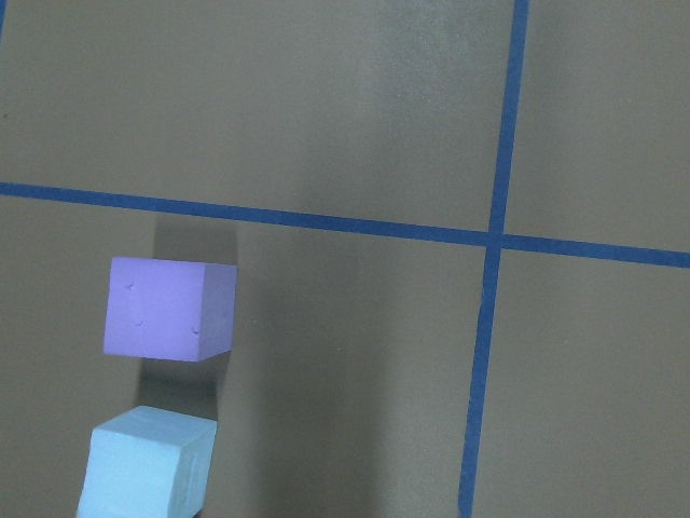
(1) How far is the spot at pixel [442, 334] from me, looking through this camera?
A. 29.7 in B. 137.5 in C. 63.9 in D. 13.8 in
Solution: D
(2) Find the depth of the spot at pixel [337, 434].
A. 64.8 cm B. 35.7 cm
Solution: B
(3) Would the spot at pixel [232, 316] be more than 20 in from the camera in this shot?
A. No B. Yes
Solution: A
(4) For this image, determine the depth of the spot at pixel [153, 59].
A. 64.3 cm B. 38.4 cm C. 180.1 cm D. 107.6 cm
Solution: B
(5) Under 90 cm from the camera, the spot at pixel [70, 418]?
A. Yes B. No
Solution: A
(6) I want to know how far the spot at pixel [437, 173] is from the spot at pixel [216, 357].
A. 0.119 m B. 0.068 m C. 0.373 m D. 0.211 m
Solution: D
